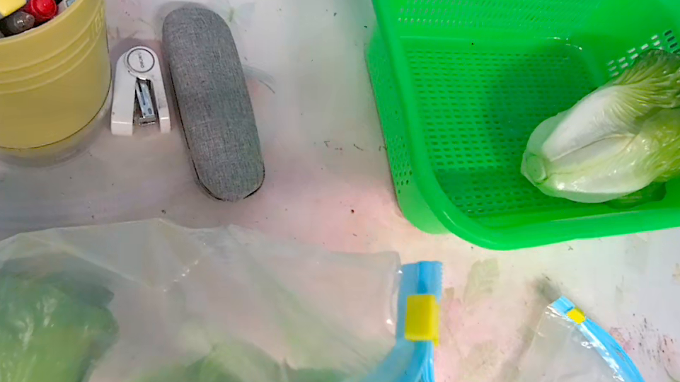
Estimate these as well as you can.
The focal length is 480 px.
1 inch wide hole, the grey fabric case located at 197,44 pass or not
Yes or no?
No
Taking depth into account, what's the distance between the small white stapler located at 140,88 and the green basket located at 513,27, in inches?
~16.2 inches
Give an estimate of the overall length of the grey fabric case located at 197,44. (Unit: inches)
~6.4 inches
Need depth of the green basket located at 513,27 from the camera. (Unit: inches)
~21.2 inches
